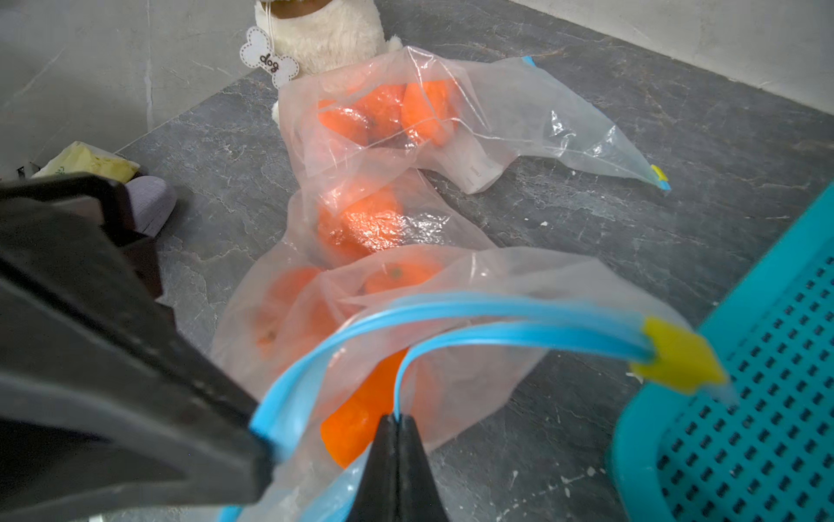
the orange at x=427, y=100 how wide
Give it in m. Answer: Somewhere near 0.056 m.
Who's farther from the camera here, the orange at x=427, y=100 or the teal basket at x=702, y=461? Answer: Looks like the orange.
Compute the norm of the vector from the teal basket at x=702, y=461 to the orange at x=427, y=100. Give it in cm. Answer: That's roughly 33.2 cm.
